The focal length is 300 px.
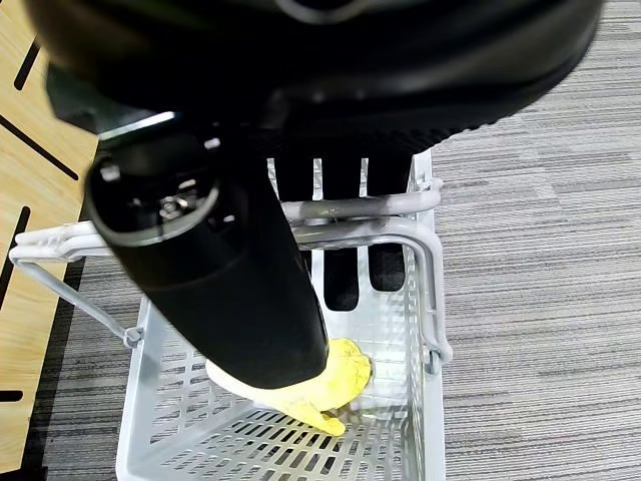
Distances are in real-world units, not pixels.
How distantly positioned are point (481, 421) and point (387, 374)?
216 mm

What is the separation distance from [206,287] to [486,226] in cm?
72.5

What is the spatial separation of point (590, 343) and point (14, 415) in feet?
3.340

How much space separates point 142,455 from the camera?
0.279m

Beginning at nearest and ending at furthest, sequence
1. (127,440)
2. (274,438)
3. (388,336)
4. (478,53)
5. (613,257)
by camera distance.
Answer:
(478,53), (127,440), (274,438), (388,336), (613,257)

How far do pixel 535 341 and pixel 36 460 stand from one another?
94.6cm

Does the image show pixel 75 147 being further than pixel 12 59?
Yes

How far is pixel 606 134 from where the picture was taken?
74.7 cm

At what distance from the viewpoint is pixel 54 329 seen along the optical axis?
2.076 feet

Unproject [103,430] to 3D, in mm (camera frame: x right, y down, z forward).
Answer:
(-403, 339, 564)

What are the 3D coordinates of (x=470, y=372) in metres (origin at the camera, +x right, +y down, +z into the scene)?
(0.277, 0.226, 0.557)

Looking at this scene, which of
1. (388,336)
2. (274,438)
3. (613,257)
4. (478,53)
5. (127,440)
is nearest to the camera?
(478,53)

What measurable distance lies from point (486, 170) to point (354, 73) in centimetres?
80.7

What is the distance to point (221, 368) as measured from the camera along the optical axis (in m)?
0.091

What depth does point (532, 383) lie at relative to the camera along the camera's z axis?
54.2cm

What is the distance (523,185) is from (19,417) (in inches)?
42.87

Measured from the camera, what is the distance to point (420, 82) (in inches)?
1.79

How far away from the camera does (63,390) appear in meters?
0.595

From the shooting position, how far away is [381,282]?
0.471ft

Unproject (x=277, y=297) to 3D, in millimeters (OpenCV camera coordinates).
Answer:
(-10, 12, 74)

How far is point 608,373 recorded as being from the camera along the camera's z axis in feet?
1.766

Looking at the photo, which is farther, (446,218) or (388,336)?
(446,218)
